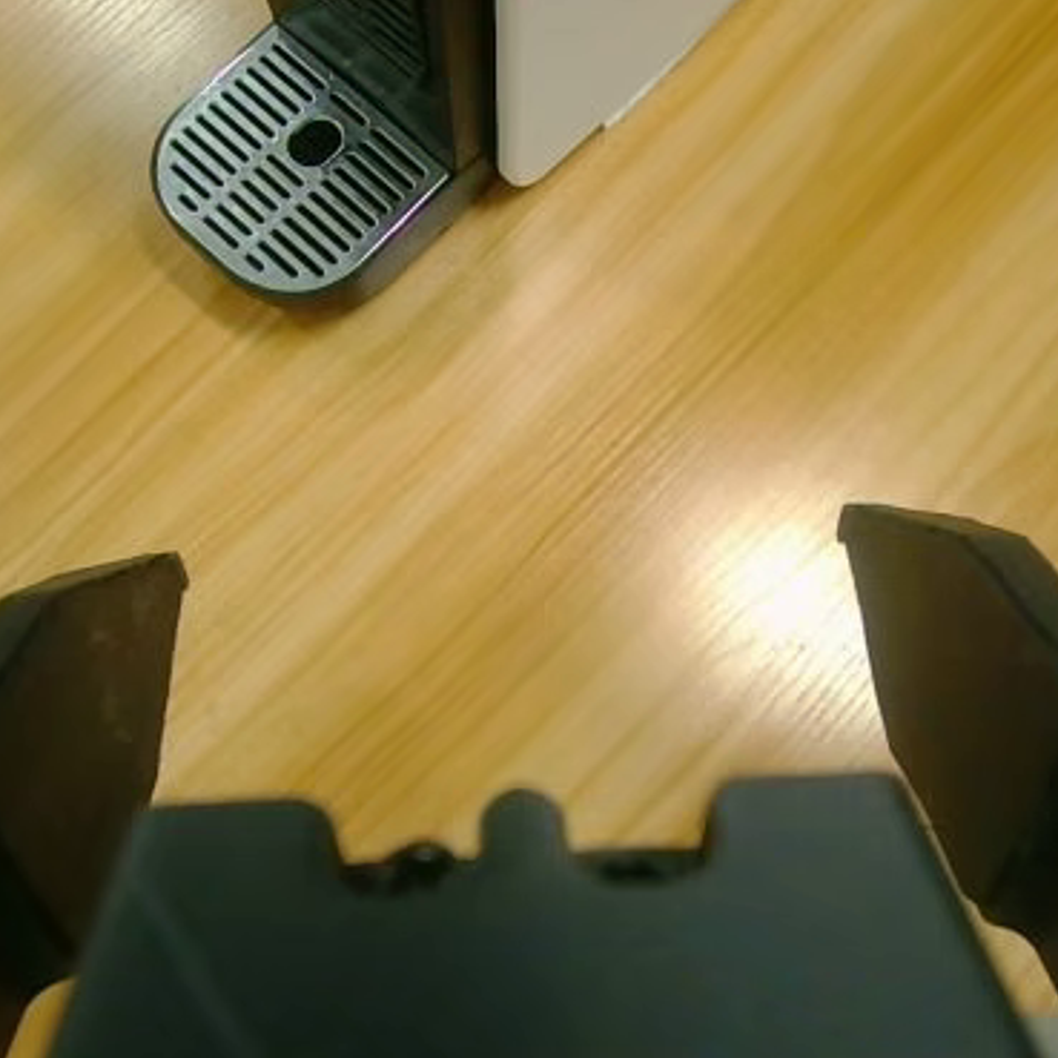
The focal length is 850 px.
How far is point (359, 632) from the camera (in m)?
0.286
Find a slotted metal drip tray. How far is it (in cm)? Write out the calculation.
Pixel: (285, 173)
Edge pixels: (207, 253), (363, 97)
Span in the image = √((363 - 207)² + (253 - 97)²) = 221 px
Real span ≈ 7.5 cm
Depth = focal length · real span / span in the image = 850 · 7.5 / 221 = 28.8 cm
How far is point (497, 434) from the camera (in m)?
0.296
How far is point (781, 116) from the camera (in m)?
0.315
